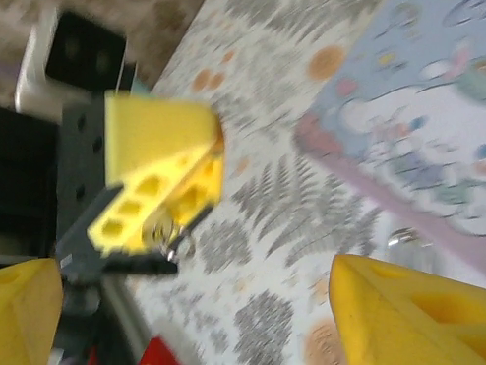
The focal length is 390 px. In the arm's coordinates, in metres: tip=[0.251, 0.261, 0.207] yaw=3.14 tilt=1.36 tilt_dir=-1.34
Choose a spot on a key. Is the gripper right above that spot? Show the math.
Key: pixel (161, 231)
Going straight down, the gripper lands: below the image
Error right in the image ≈ -0.037 m
Error up in the image ≈ 0.037 m
Image right, in the arm's axes = (cos(yaw), sin(yaw)) = (cos(3.14), sin(3.14)) = (-1.000, 0.002)
Image up, in the arm's axes = (-sin(yaw), cos(yaw)) = (-0.002, -1.000)
Move = error right · image right + error up · image up = -0.037 · (-1.000, 0.002) + 0.037 · (-0.002, -1.000) = (0.037, -0.037) m
Goal = tip + move = (0.251, 0.261) + (0.037, -0.037) = (0.288, 0.224) m
Distance to move = √(0.037² + (-0.037)²) = 0.052 m
Lined up (within 0.02 m)? 0.052 ≥ 0.02, so no
